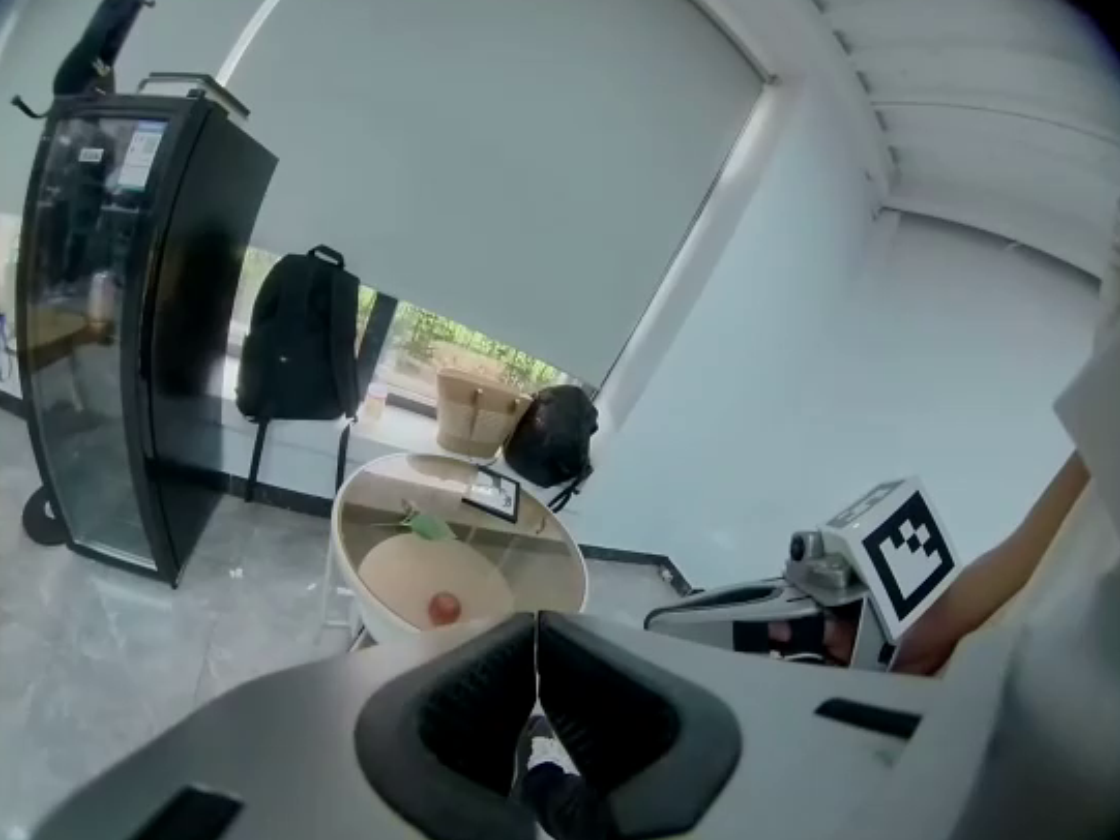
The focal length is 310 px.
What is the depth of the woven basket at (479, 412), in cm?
117.5
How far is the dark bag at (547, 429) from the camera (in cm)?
119.0
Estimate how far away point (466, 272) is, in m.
1.017
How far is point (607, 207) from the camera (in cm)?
102.0
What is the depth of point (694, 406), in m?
1.377
